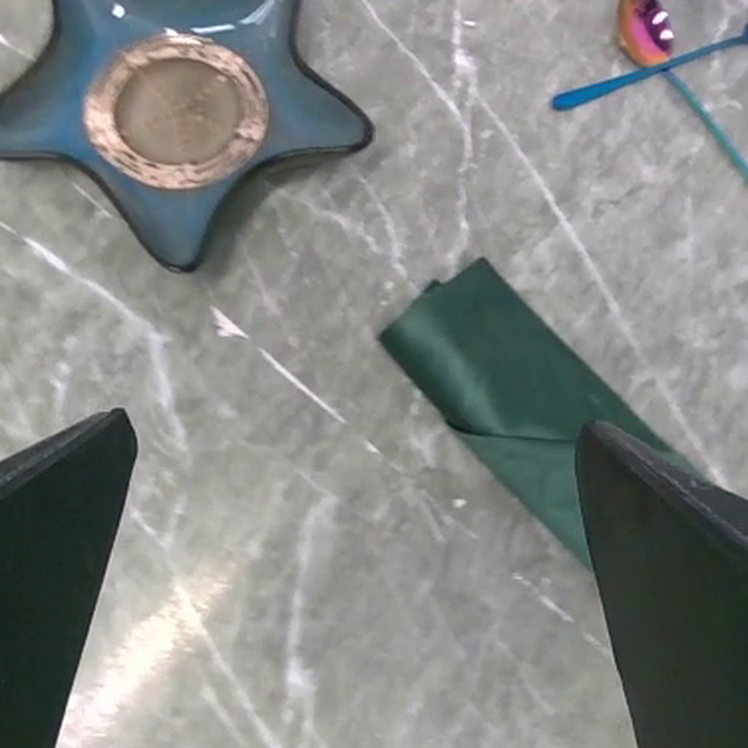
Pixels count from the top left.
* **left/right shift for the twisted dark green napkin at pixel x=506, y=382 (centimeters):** 7.1 right
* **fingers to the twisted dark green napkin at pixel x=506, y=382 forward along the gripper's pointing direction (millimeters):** 171
